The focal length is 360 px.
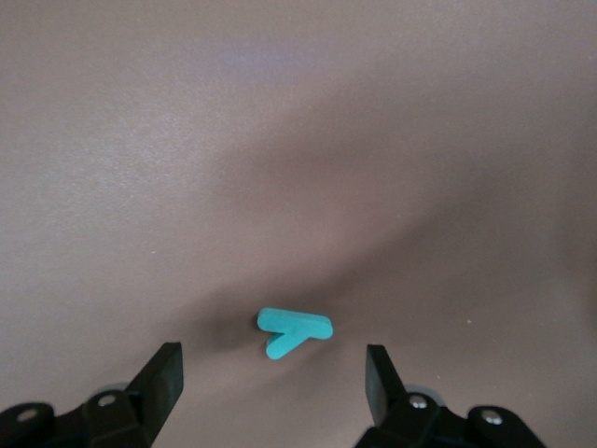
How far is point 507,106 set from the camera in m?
0.158

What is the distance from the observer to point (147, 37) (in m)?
0.148

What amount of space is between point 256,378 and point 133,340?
6.3 cm

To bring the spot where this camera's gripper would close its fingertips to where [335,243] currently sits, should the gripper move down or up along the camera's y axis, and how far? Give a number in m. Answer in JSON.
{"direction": "up", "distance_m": 0.052}

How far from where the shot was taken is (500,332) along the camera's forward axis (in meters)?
0.179

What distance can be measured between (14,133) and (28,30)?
42 mm

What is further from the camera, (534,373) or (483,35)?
(534,373)

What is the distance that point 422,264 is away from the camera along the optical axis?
0.171 metres

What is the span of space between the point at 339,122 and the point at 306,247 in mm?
58

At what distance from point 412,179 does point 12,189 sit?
178mm

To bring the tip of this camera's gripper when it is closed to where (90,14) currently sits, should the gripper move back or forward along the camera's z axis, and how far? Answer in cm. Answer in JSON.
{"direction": "back", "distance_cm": 1.8}

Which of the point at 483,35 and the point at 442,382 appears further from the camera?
the point at 442,382

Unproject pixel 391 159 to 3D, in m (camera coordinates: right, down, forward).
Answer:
(0.040, -0.029, 0.160)

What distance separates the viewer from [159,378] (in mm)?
127

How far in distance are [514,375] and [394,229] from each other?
10.2 centimetres

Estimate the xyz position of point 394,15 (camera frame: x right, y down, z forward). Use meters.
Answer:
(0.039, -0.087, 0.149)

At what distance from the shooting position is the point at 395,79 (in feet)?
0.505

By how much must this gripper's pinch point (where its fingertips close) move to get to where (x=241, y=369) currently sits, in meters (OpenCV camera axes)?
(-0.019, 0.011, 0.014)

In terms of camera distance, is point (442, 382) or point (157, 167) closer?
point (157, 167)

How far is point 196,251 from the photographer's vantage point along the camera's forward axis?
6.52 inches

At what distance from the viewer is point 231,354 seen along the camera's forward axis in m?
0.176

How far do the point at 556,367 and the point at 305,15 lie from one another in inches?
8.22

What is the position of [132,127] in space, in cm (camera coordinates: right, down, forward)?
(-7.2, -4.2, 15.4)

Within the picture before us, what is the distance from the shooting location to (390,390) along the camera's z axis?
0.381 feet

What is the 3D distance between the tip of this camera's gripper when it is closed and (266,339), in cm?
1.4
